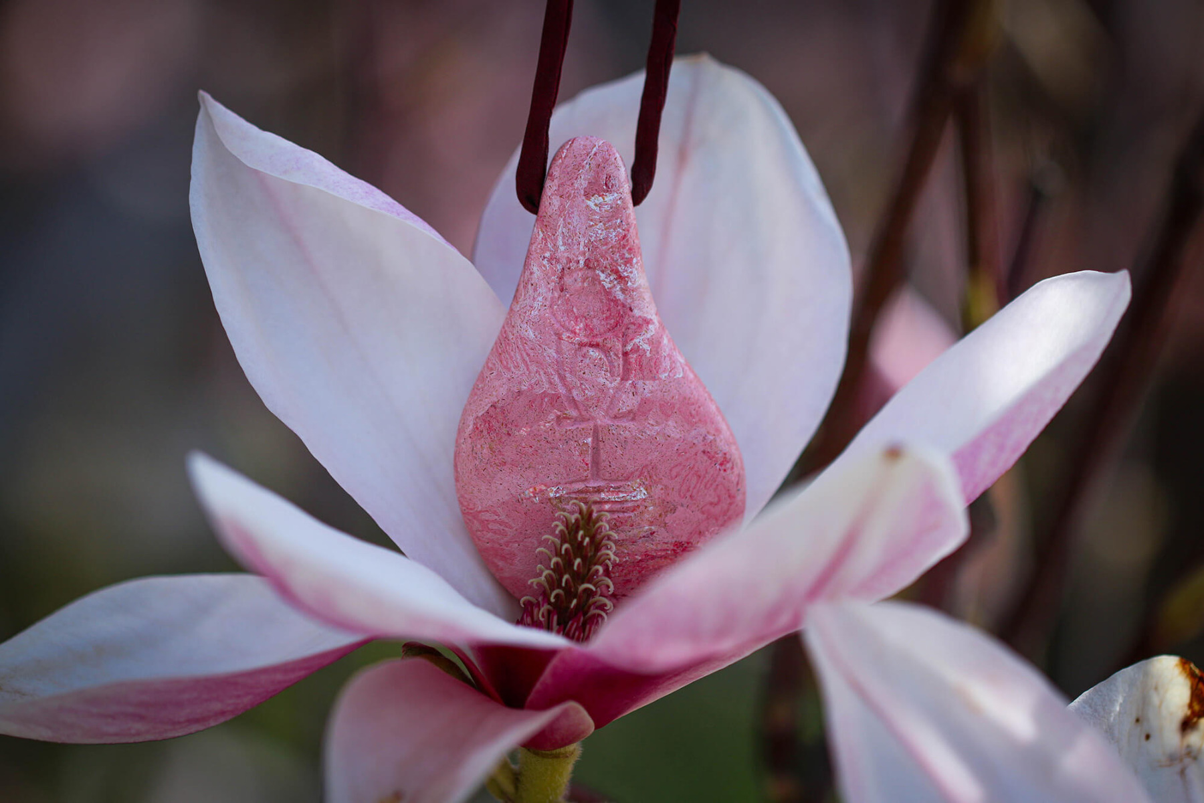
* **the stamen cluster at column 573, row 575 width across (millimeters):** 8
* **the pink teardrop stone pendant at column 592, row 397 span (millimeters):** 48
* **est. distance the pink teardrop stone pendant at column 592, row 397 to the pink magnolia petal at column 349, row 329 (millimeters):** 32
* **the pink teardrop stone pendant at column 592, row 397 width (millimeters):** 25
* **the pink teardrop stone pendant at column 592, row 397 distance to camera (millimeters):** 183
